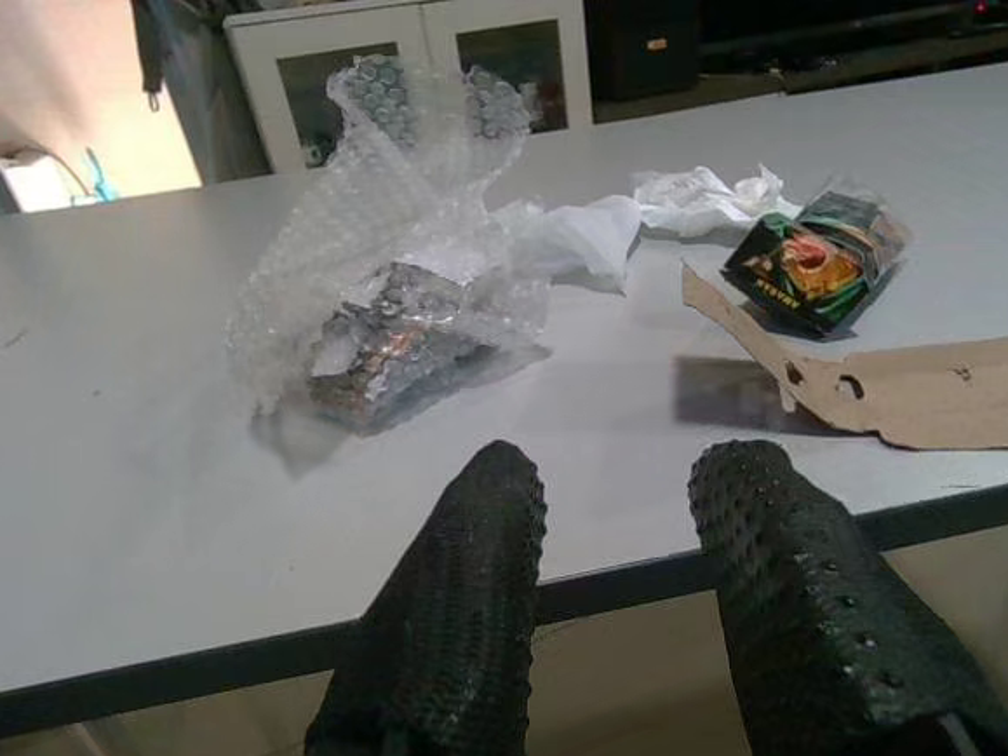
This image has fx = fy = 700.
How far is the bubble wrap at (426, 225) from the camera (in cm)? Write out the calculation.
Real size ≈ 14.4 cm
Edges: (346, 419), (489, 73)
Apparent size = sqrt((489 - 346)^2 + (419 - 73)^2) = 374 px
Distance from the camera = focal length * real size / apparent size = 700 * 14.4 / 374 = 27.0 cm
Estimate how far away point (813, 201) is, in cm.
32.0
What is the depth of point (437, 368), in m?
0.265
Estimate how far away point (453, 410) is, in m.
0.260
